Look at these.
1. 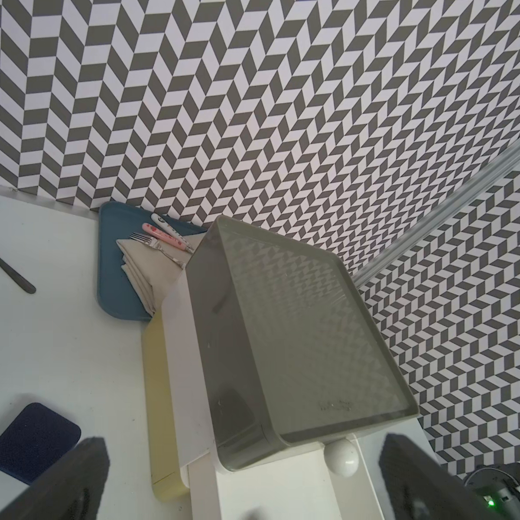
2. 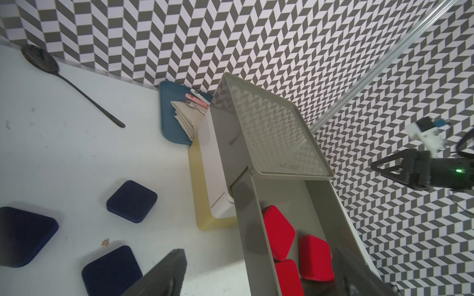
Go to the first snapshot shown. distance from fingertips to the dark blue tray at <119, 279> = 37.0 cm
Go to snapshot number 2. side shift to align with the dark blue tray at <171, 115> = 20.8 cm to the left
